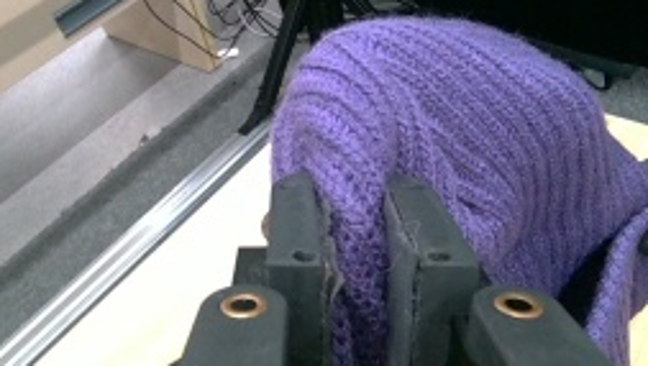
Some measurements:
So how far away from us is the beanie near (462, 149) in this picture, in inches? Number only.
5.0
